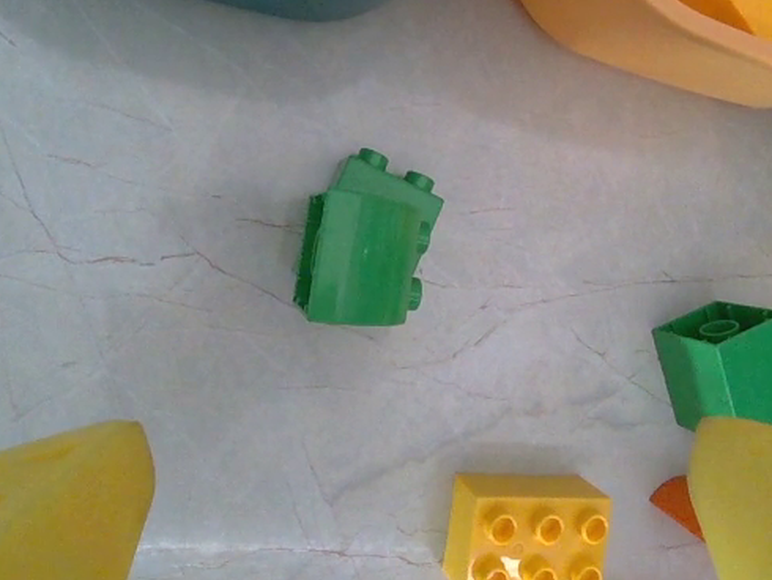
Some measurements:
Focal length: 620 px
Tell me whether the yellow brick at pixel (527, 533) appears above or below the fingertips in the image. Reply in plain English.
In the image, the yellow brick at pixel (527, 533) is below the fingertips.
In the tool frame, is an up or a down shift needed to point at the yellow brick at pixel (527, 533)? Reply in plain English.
For pointing at the yellow brick at pixel (527, 533), the required vertical shift in gripper coordinates is down.
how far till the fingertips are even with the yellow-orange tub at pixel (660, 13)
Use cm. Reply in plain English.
Projected onto the approach axis, the distance from the fingertips to the yellow-orange tub at pixel (660, 13) comes to 8.7cm.
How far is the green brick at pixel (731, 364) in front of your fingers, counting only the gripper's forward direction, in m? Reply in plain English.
Only counting the approach direction, the green brick at pixel (731, 364) is forward of the fingertip plane by 0.088m.
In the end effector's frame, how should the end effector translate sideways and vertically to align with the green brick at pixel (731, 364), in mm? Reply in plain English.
The alignment correction needed for the green brick at pixel (731, 364) in the gripper's frame is 101mm to the right and 56mm down.
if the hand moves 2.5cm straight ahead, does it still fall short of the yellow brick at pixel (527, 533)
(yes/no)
yes
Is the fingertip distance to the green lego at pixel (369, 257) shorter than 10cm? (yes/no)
yes
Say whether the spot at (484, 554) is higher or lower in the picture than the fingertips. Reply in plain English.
The spot at (484, 554) is lower in the picture.
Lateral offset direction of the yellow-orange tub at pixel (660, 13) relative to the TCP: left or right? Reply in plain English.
The yellow-orange tub at pixel (660, 13) lies to the gripper's right.
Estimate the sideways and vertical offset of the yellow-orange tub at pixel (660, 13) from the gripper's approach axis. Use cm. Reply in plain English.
To center the yellow-orange tub at pixel (660, 13) on the tool axis, the gripper moves 5.9cm to the right and 5.2cm up.
